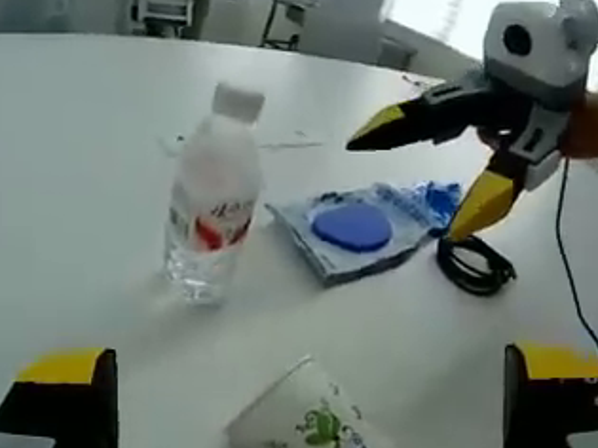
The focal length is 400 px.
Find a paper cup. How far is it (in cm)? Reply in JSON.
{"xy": [302, 428], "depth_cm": 17.9}
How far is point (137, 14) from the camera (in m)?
2.851
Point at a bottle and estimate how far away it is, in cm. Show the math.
Pixel: (217, 185)
Edges: (173, 184), (255, 201)
Apparent span = sqrt((255 - 173)^2 + (201 - 184)^2) = 84 px
Real span ≈ 5.7 cm
Distance = focal length * real span / apparent span = 400 * 5.7 / 84 = 27.1 cm
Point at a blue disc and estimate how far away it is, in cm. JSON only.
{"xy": [357, 226], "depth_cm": 45.8}
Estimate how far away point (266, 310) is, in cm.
32.0
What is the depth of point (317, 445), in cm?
17.5
